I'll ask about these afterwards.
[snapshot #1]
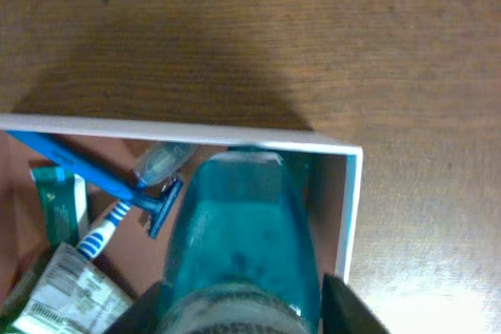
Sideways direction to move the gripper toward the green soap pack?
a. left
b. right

a

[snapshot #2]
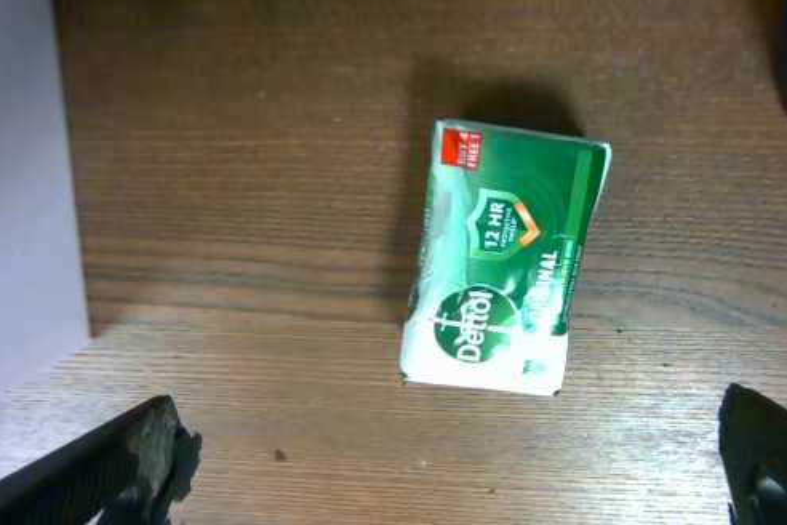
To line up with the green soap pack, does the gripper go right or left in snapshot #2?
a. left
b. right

b

